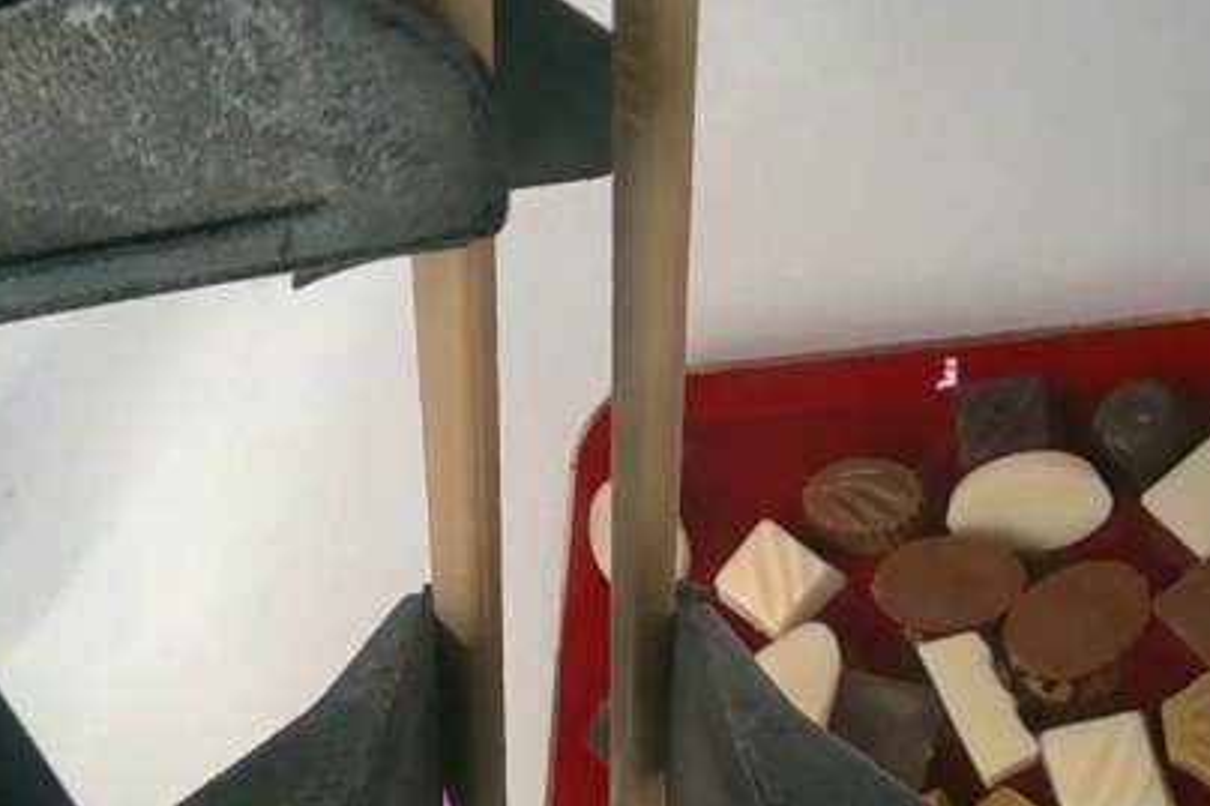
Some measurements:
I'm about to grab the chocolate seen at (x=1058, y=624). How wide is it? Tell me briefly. Looks like 25 mm.
